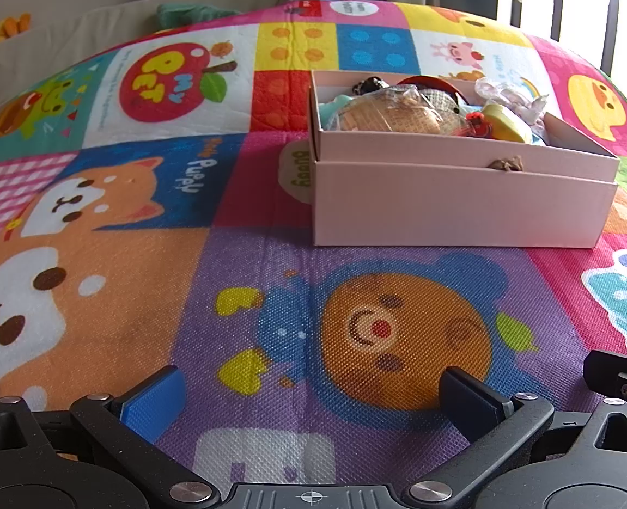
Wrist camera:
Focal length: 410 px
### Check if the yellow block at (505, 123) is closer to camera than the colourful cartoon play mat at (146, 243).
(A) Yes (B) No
(A) Yes

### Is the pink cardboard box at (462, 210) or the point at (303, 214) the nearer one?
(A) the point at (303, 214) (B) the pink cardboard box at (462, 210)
(B) the pink cardboard box at (462, 210)

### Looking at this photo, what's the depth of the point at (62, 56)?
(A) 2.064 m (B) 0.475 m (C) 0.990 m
(C) 0.990 m

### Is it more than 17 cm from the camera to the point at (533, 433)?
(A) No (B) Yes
(A) No

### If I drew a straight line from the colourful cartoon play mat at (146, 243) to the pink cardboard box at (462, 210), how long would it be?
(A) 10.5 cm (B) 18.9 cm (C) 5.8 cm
(B) 18.9 cm

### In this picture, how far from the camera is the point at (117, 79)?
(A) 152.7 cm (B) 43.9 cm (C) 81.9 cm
(B) 43.9 cm

